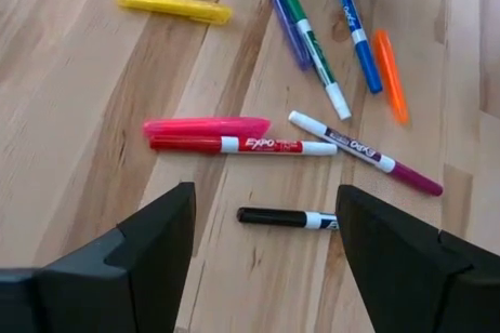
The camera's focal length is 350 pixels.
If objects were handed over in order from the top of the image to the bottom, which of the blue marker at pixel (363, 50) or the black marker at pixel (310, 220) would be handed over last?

The black marker

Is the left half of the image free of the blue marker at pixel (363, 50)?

Yes

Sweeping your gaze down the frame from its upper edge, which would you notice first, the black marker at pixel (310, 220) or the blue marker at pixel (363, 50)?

The blue marker

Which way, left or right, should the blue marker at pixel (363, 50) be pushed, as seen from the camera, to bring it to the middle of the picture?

Left

